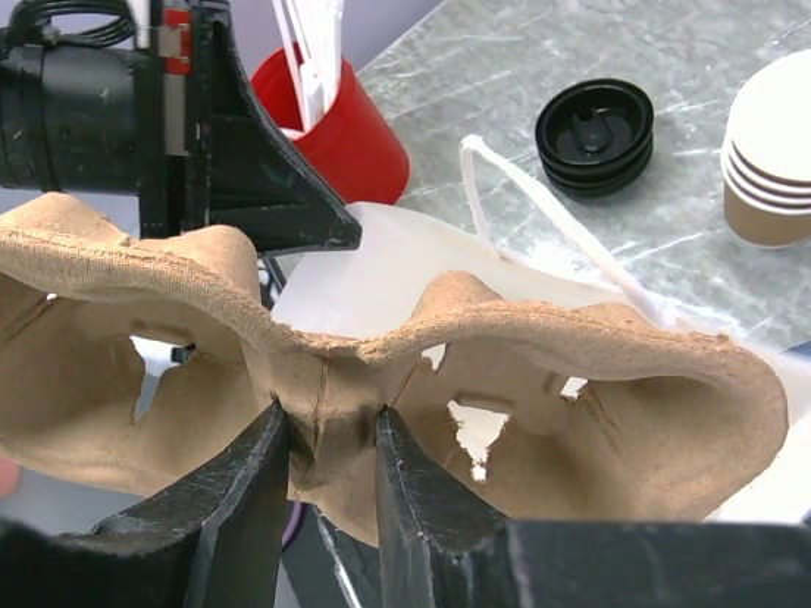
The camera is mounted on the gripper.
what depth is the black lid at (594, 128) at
~48.2 cm
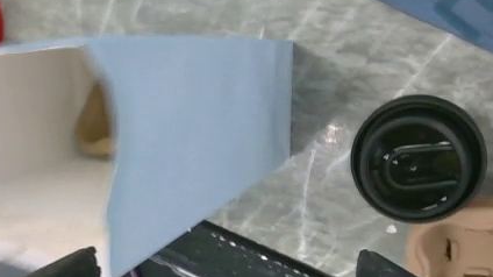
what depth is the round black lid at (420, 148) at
~29.5 cm
